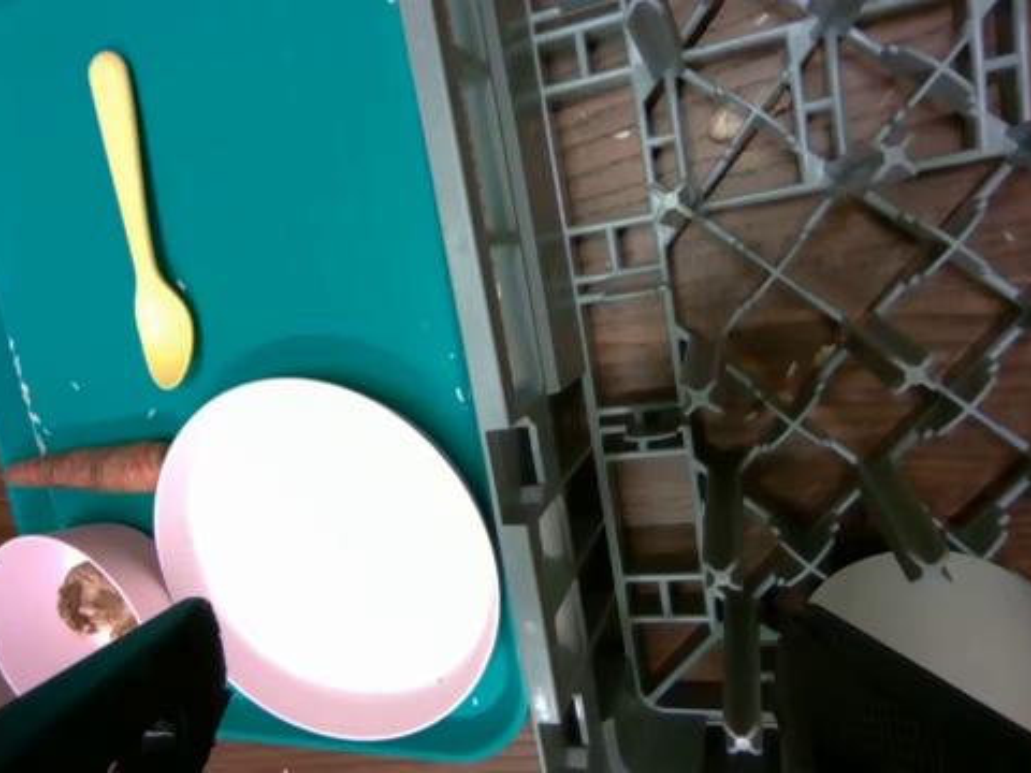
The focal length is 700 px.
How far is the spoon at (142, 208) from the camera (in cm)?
32.6
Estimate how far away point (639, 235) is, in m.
0.267
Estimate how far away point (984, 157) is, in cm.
22.2
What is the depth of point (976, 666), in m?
0.195
